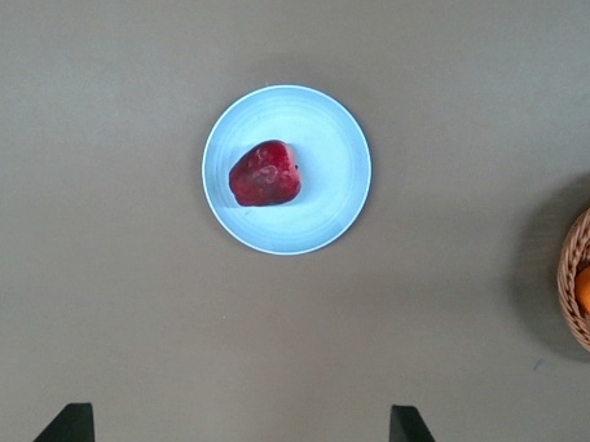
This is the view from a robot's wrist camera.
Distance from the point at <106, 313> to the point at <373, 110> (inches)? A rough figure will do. The point at <373, 110> and the point at <106, 313> are 17 inches apart.
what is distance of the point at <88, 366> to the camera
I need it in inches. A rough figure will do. The image puts the point at <88, 366> at a depth of 26 inches.
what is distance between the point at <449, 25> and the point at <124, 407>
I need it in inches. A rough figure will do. The vector from the point at <449, 25> to the point at <124, 407> has a length of 25 inches.
